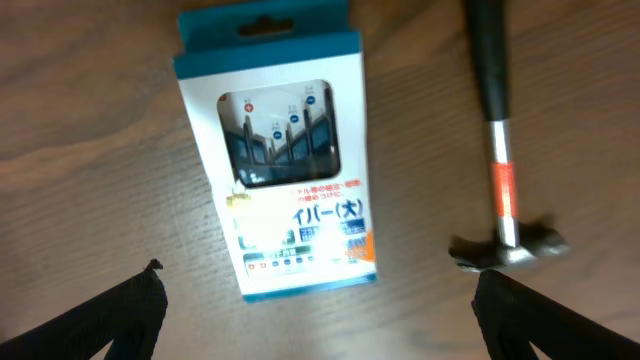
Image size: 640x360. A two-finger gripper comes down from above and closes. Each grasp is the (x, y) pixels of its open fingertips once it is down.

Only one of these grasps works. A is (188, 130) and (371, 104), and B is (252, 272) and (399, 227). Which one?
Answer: A

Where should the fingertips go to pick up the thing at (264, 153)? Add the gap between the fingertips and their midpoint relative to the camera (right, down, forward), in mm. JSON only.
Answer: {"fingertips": [[202, 180], [374, 155]], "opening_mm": 90, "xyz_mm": [-14, -5, 168]}

